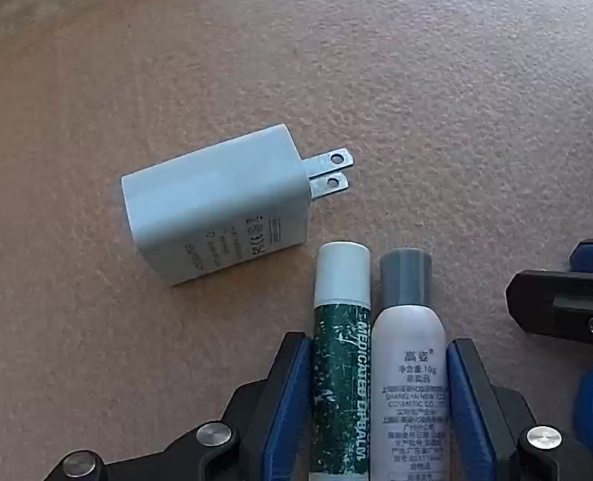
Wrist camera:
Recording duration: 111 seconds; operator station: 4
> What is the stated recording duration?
111 seconds
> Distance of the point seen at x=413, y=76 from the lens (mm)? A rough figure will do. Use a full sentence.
The depth at the point seen at x=413, y=76 is 174 millimetres.
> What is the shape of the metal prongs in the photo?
The prongs are flat, straight blades, each with a round hole near its end.
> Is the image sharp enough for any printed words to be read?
Yes, some of the larger printed text is legible, although the finest print is not clear.
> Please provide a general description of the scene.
A white power adapter lies on a brownish, textured surface. Below it, a green and white lip balm tube and a white container with a grey cap stand side by side between black and blue gripper fingers. Part of another black and blue object is visible at the right edge.
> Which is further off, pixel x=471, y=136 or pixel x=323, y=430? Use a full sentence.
Seen from the camera, of pixel x=471, y=136 and pixel x=323, y=430 the further one is pixel x=471, y=136.
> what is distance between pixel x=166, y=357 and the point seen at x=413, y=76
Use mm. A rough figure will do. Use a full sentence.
Pixel x=166, y=357 and the point seen at x=413, y=76 sit about 139 millimetres from each other.
